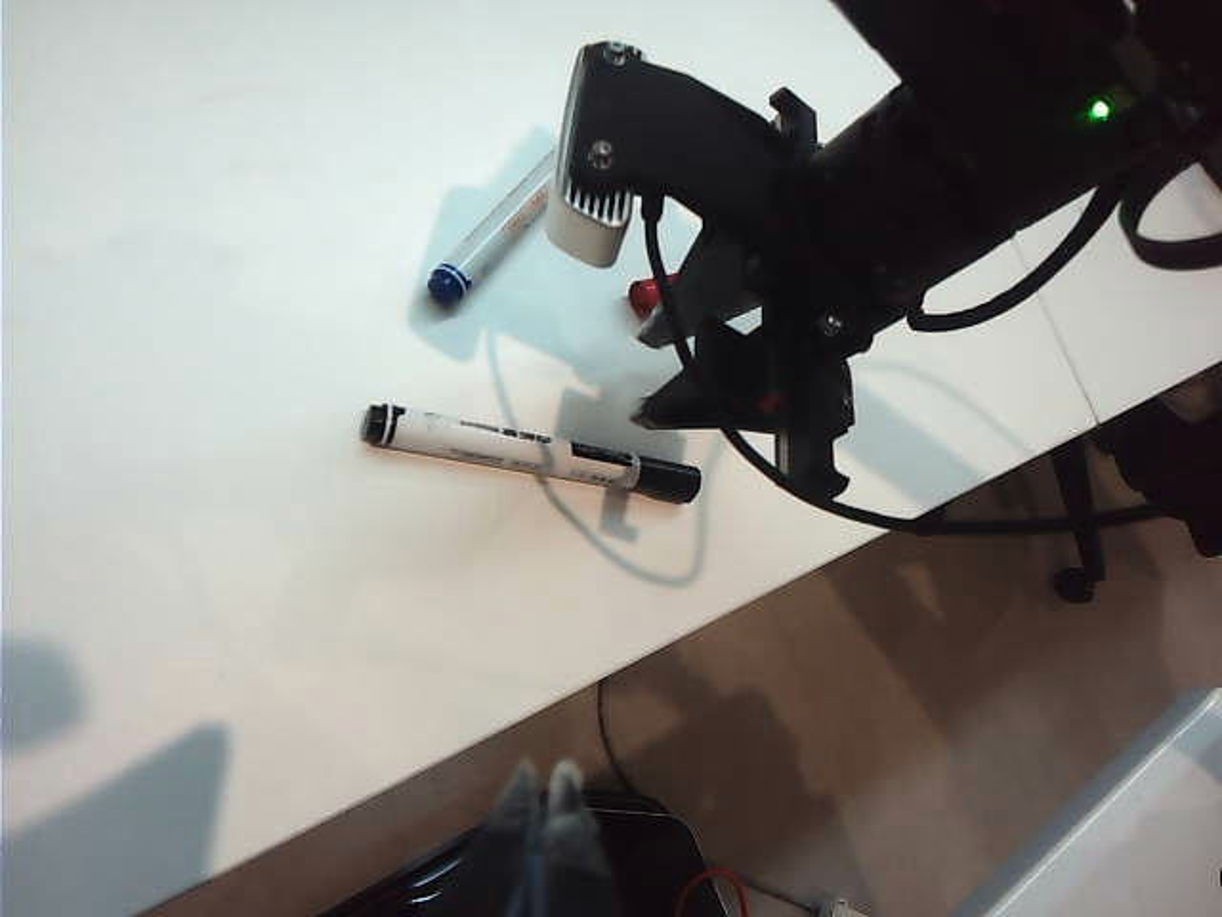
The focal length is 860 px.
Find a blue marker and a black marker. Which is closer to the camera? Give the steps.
Blue marker: at (489, 239), depth: about 37.4 cm
Black marker: at (392, 428), depth: about 32.4 cm
Depths: 32.4 < 37.4
Answer: black marker
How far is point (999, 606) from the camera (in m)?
1.636
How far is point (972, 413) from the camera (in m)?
0.507
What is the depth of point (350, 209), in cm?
35.4
